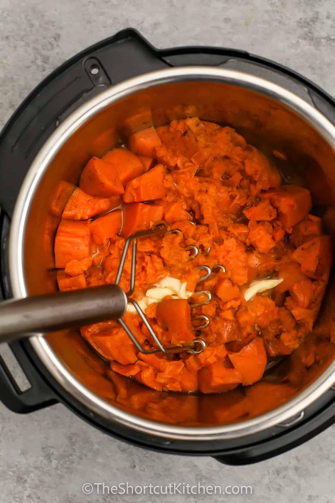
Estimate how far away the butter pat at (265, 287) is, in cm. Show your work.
Edges: (243, 298), (282, 278)
Actual span: about 3.3 cm
Apparent span = sqrt((282 - 243)^2 + (298 - 278)^2) = 44 px
Focal length: about 980 px
Depth = focal length * actual span / apparent span = 980 * 3.3 / 44 = 73.5 cm
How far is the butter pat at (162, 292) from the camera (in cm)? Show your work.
Edges: (127, 310), (191, 291)
Actual span: about 5.1 cm
Apparent span = sqrt((191 - 127)^2 + (310 - 291)^2) = 67 px
Depth = focal length * actual span / apparent span = 980 * 5.1 / 67 = 74.6 cm
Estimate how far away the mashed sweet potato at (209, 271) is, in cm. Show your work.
Edges: (54, 254), (331, 254)
Actual span: about 21.1 cm
Apparent span = 331 - 54 = 277 px
Depth = focal length * actual span / apparent span = 980 * 21.1 / 277 = 74.6 cm
